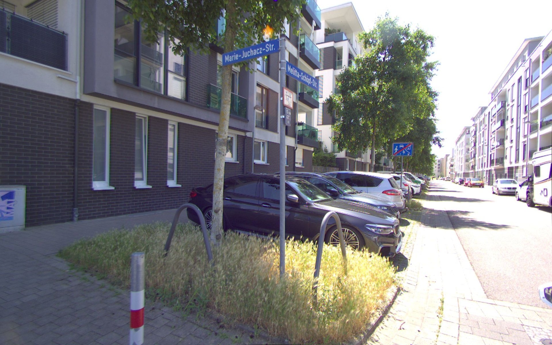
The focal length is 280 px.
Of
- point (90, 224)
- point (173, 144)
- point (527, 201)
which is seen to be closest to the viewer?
point (90, 224)

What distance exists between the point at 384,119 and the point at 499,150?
45969 millimetres

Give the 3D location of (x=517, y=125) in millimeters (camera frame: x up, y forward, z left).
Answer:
(6031, 36180, -30659)

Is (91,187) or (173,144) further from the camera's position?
(173,144)

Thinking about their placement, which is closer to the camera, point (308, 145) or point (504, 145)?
point (308, 145)

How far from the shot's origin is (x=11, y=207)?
19.5ft

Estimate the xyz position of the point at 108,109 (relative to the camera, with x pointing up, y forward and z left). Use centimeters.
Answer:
(179, 819, 491)

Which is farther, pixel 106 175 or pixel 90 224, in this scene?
pixel 106 175

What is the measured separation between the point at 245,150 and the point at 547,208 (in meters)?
13.9

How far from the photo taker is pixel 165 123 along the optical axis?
9871mm

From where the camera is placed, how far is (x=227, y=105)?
431 centimetres

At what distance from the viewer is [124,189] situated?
855 cm

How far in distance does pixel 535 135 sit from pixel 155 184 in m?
38.0

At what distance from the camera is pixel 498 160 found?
147 ft

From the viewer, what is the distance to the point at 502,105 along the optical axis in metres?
44.2

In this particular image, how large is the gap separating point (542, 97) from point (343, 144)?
26.2 meters

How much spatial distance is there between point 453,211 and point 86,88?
13.3 m

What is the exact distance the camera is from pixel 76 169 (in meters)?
7.34

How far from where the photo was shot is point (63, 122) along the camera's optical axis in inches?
278

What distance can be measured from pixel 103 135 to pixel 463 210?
13.6 meters

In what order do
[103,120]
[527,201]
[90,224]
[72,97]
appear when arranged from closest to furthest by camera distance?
[90,224], [72,97], [103,120], [527,201]

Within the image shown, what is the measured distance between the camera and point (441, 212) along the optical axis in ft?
38.4

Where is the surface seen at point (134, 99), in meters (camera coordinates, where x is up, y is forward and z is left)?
(2.07, 8.09, 4.11)
